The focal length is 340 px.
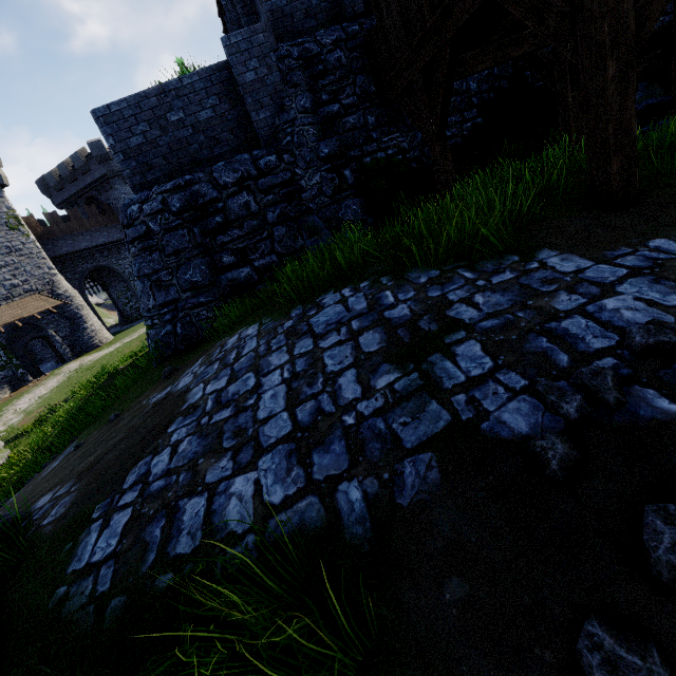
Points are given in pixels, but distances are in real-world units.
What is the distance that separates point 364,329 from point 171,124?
8.02 meters

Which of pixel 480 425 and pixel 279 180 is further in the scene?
pixel 279 180

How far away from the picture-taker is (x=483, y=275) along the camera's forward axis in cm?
315

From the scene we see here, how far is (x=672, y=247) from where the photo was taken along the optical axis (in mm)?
2639

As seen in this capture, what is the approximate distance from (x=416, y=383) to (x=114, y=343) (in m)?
32.5

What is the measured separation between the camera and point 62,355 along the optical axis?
28.1m

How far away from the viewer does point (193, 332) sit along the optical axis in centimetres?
782

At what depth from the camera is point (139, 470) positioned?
2842 mm

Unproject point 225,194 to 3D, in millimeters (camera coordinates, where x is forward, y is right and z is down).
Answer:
(7914, -2634, -3351)

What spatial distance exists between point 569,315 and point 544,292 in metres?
0.37

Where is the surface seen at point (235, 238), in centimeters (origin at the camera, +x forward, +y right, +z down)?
(809, -246, -239)

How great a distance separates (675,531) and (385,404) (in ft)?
4.76

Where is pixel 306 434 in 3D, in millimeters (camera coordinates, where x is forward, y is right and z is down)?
(2406, -222, 688)

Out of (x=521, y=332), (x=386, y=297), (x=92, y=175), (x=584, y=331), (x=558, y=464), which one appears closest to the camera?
(x=558, y=464)

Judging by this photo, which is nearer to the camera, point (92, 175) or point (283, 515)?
point (283, 515)

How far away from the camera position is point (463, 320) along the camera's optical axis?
270cm

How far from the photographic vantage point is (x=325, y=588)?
167 centimetres

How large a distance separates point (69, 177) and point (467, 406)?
155 ft

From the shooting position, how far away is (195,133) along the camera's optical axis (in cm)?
806

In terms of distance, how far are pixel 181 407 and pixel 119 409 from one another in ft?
11.6

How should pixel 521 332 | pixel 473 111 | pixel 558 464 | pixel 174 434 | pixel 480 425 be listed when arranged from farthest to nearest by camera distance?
pixel 473 111, pixel 174 434, pixel 521 332, pixel 480 425, pixel 558 464

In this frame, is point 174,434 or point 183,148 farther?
point 183,148

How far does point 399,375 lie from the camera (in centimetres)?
249
